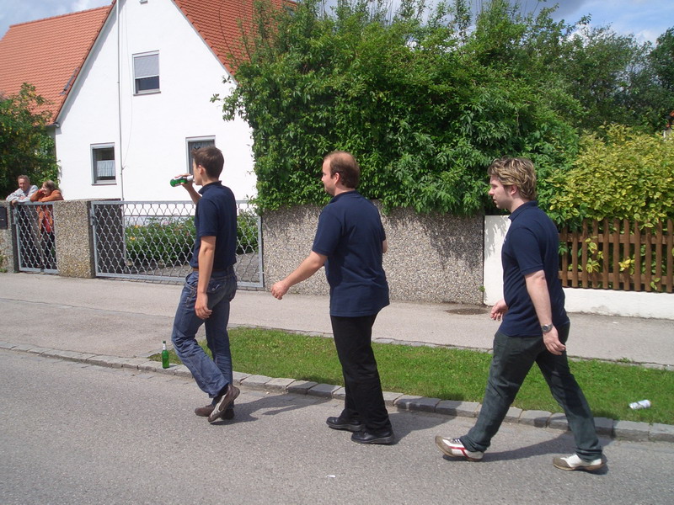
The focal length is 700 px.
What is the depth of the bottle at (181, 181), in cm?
479.9
